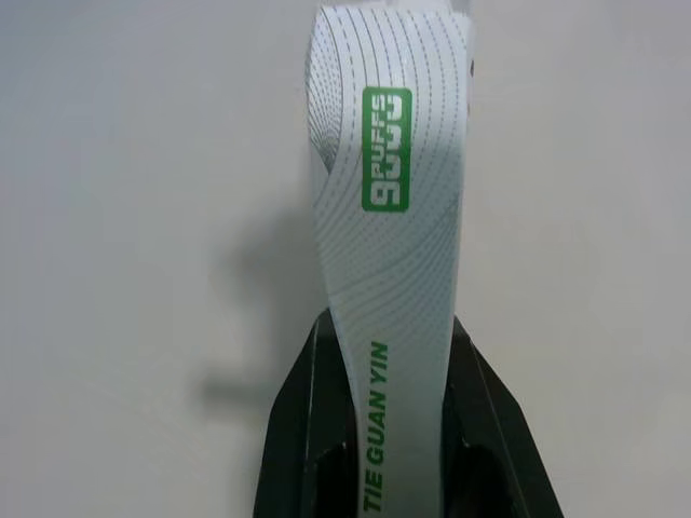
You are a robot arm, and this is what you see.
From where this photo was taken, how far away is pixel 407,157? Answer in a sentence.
The camera is separated from pixel 407,157 by 2.5 inches.
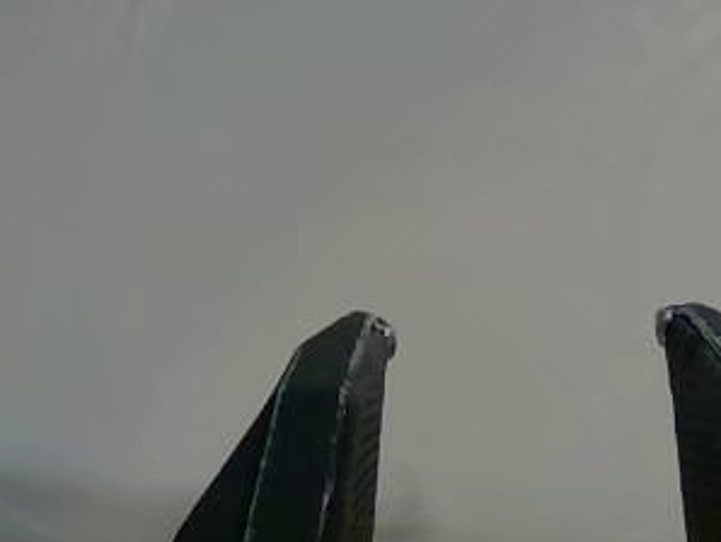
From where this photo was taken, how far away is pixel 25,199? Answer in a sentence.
The camera is separated from pixel 25,199 by 16.4 inches.
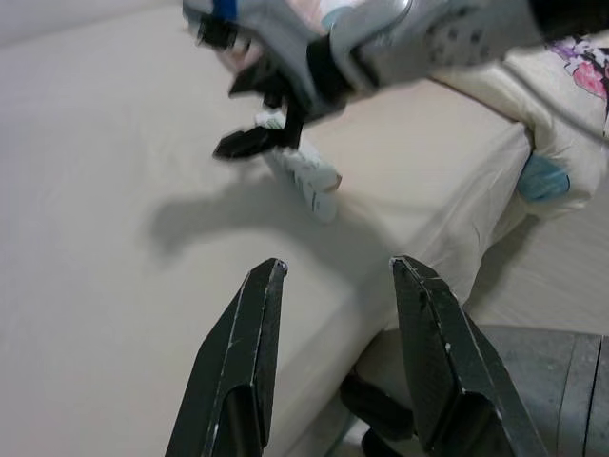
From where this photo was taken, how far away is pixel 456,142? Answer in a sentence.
The camera is separated from pixel 456,142 by 18.4 inches.
